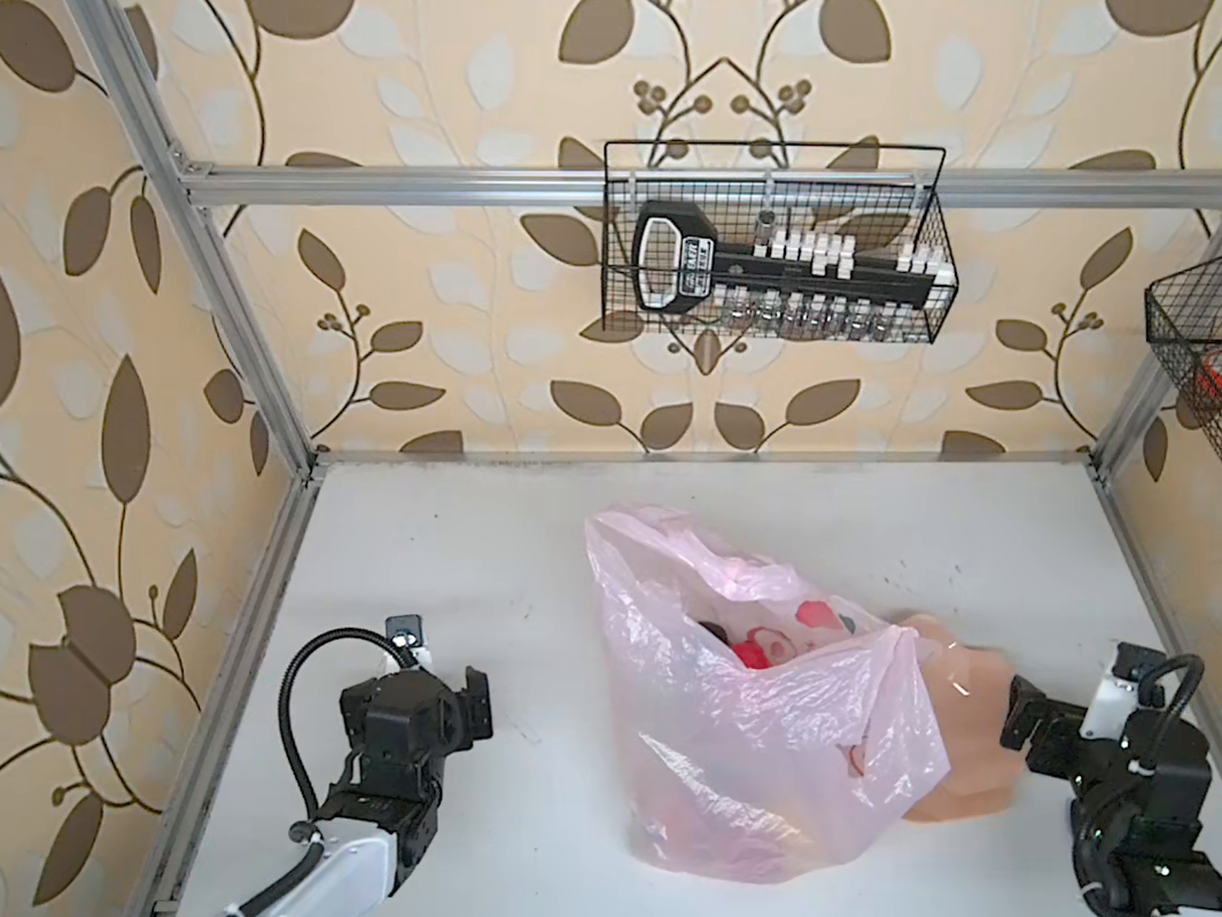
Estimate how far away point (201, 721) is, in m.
1.02
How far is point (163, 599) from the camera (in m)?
0.95
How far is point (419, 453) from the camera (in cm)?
124.6
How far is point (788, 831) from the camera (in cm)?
75.2
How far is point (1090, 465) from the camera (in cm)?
124.2
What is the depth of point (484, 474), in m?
1.22
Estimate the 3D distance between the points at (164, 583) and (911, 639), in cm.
80.7
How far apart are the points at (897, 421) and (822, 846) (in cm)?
66.8
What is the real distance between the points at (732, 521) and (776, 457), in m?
0.13
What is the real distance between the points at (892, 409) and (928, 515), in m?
0.16
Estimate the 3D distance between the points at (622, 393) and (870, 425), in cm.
35.9
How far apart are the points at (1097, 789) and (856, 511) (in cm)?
58.0
